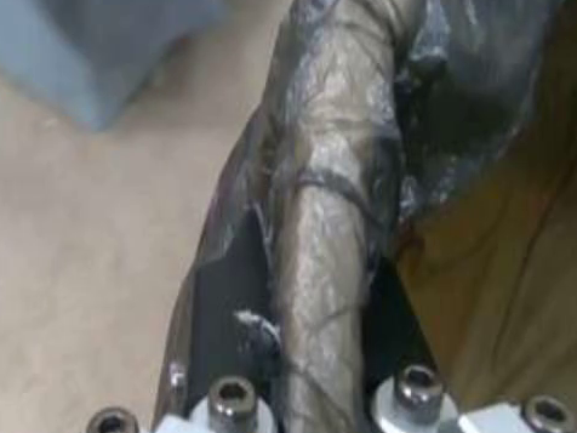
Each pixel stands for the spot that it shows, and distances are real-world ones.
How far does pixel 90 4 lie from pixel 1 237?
20.4cm

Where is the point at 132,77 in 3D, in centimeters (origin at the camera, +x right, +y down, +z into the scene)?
(-17.4, -11.6, 64.8)

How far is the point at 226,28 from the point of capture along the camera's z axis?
2.460ft

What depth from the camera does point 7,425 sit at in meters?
0.47

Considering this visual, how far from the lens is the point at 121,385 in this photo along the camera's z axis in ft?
1.64

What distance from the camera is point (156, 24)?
1.700ft

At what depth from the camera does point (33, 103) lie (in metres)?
0.65

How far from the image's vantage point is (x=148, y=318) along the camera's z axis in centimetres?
53.8

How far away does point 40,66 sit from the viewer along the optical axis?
60.6 centimetres

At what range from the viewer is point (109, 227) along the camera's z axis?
58.3 centimetres

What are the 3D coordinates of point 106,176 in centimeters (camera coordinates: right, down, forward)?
(-19.4, -3.2, 61.3)

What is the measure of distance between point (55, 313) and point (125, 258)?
7.9 centimetres

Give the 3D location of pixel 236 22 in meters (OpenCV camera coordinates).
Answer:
(-0.067, -0.183, 0.757)

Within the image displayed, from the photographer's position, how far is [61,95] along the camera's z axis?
2.034 feet

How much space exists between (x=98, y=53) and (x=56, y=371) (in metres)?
0.22
